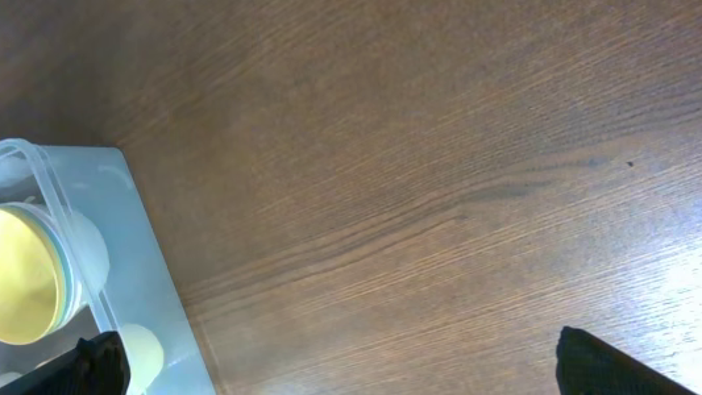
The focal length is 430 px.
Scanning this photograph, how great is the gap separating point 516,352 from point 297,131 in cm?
23.6

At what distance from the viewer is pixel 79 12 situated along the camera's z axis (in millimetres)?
365

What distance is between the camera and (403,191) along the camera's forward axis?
1.059ft

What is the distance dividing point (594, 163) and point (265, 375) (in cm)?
31.4

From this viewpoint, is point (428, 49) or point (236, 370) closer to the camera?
point (428, 49)

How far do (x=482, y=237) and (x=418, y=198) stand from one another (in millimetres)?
54

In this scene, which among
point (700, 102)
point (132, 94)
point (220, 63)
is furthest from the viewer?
point (132, 94)

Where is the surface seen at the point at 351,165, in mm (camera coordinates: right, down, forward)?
(0, -25, 329)

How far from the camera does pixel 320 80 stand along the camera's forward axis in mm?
324

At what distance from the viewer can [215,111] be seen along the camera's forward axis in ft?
1.14

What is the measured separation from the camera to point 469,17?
293mm

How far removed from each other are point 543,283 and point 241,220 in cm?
23.9

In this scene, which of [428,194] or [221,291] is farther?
[221,291]

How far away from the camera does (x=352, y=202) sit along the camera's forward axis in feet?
1.09

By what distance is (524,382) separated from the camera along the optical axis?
325mm

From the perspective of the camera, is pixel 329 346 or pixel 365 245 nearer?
pixel 365 245

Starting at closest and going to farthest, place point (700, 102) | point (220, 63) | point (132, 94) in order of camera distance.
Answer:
point (700, 102), point (220, 63), point (132, 94)

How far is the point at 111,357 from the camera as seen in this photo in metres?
0.09

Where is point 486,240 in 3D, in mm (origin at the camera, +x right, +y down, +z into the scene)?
(98, 31, 314)

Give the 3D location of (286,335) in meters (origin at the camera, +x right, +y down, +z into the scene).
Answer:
(-0.056, 0.119, 0.367)

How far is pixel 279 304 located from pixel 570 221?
0.23 meters

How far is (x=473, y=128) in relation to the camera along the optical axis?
304 millimetres

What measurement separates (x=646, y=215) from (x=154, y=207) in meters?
0.38
